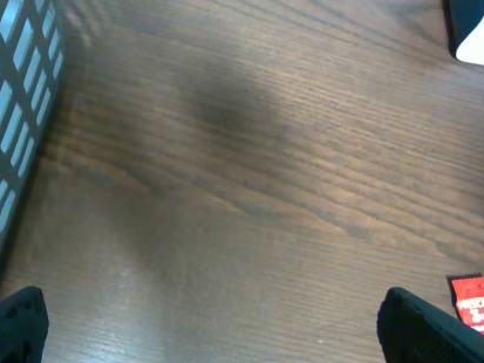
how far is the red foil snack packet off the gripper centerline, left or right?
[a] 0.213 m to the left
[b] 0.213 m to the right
[b] 0.213 m to the right
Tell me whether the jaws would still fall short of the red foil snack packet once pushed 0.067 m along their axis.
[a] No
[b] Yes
[b] Yes
